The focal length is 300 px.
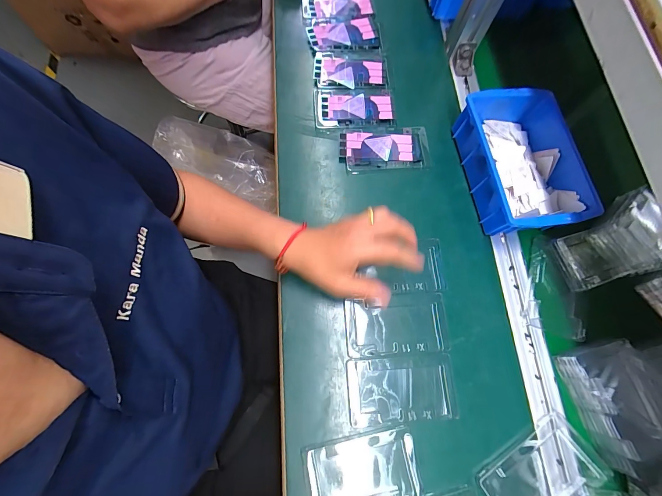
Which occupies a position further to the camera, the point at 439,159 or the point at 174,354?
the point at 439,159

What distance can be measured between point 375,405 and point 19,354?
326 millimetres

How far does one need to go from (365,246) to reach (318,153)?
0.201 metres

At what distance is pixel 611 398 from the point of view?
33.9 cm

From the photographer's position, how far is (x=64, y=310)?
164 millimetres

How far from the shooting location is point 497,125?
471mm

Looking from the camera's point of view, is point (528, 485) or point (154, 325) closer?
point (154, 325)

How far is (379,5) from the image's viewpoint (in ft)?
1.751

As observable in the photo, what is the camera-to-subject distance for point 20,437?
0.532ft

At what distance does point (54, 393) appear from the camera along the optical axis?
18.1 cm

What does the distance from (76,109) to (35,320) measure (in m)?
0.145

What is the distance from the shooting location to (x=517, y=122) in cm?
48.2

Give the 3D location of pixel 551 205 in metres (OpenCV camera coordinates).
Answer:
(0.309, -0.059, 0.426)

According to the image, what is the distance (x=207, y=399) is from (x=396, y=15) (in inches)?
26.22

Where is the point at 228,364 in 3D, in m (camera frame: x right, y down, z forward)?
(-0.127, 0.144, 0.376)

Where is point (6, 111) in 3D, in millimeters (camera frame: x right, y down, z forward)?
(-188, -79, 176)

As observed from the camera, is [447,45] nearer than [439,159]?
No

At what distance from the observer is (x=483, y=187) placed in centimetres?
41.5

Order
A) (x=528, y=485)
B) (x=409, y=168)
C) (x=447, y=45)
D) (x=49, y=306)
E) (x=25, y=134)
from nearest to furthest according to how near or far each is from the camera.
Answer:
(x=49, y=306) < (x=25, y=134) < (x=528, y=485) < (x=409, y=168) < (x=447, y=45)

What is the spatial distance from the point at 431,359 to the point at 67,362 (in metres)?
0.347

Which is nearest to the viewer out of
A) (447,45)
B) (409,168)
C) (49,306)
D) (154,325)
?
(49,306)

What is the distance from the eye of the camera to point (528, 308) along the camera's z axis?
40.5cm

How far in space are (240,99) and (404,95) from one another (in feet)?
1.311
